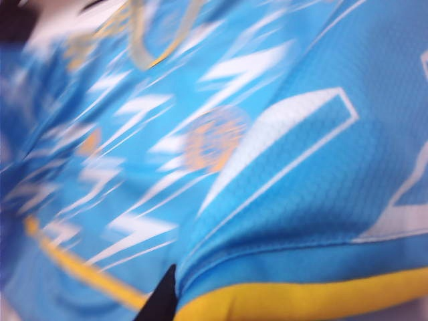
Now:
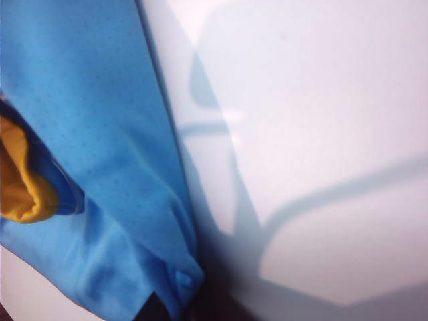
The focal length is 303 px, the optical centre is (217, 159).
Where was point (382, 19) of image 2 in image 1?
out of view
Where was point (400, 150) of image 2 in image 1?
out of view
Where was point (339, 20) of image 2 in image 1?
out of view
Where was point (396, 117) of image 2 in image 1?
out of view
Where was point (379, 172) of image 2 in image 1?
out of view
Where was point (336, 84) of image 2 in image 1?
out of view
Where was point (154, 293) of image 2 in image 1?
on the gripper
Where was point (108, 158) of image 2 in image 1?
out of view
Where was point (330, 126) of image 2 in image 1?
out of view
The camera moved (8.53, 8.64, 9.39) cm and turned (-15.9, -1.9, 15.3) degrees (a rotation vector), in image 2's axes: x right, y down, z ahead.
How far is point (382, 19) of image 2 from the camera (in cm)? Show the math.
Match in image 1: out of view, so can't triangulate
Depth ≈ 6.2 cm
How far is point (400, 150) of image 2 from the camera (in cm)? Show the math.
Match in image 1: out of view, so can't triangulate
Depth ≈ 6.3 cm
